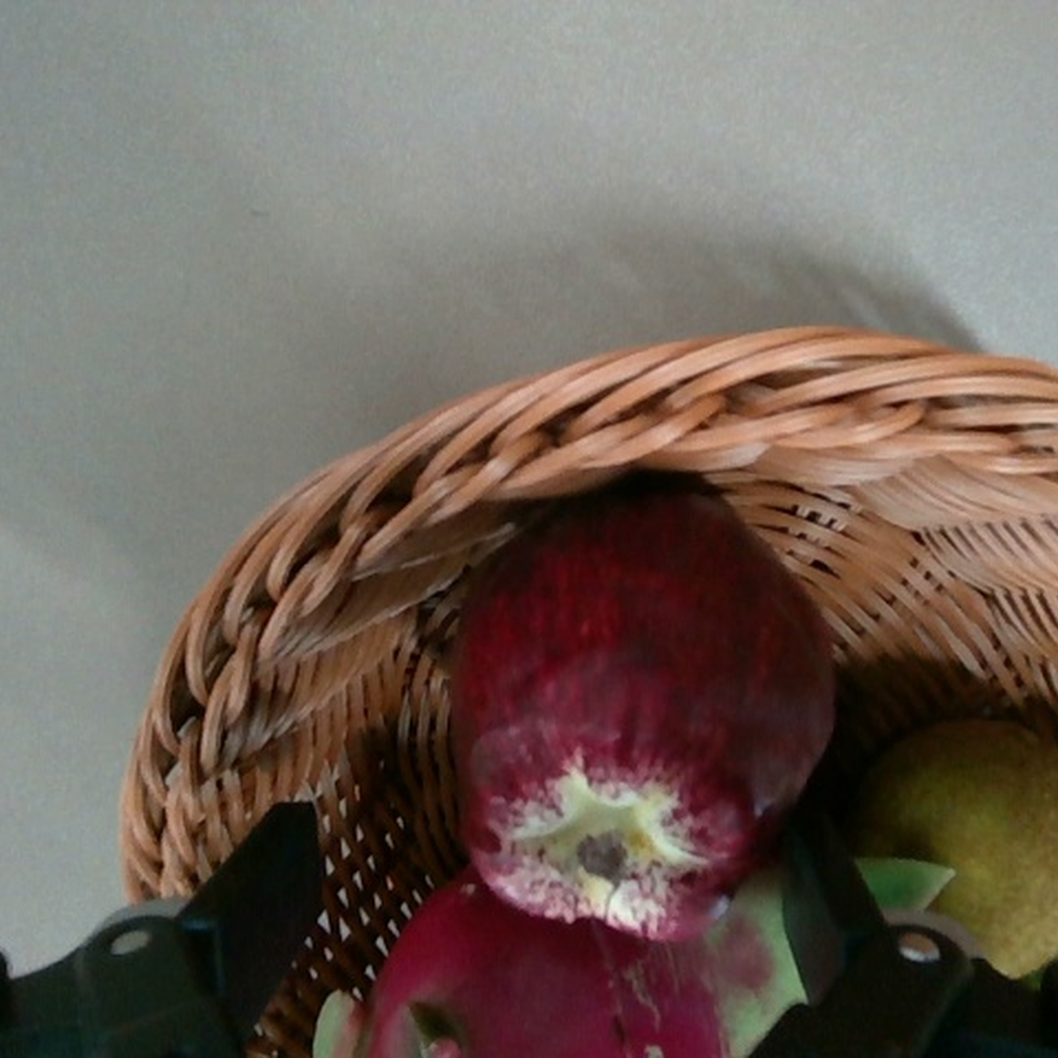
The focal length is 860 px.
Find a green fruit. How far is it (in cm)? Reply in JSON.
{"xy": [979, 799], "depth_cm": 17.3}
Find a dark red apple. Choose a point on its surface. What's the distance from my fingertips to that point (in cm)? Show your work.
Where the fingertips would meet: at (548, 861), depth ≈ 16.4 cm
Dark red apple: at (646, 666), depth ≈ 12.3 cm
Ahead = object depth − fingertip depth = 12.3 − 16.4 = -4.1 cm
Right of the fingertips ≈ 1.7 cm
Down from the fingertips ≈ -4.4 cm
Distance = √(ahead² + right² + down²) = √((-4.1)² + 1.7² + (-4.4)²) = 6.2 cm
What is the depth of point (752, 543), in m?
0.147
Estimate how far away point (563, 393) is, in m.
0.121
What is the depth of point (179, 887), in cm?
16.2
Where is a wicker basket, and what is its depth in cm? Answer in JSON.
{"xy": [1015, 545], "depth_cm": 16.3}
